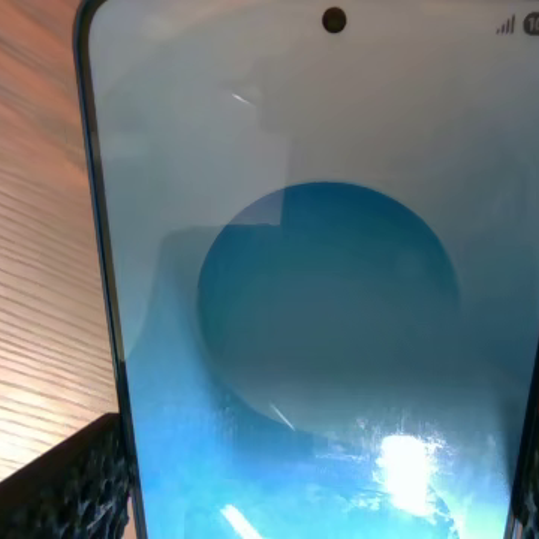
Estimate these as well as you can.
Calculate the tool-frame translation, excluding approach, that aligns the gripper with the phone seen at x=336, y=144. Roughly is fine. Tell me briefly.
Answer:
2 mm right and 57 mm up, roughly.
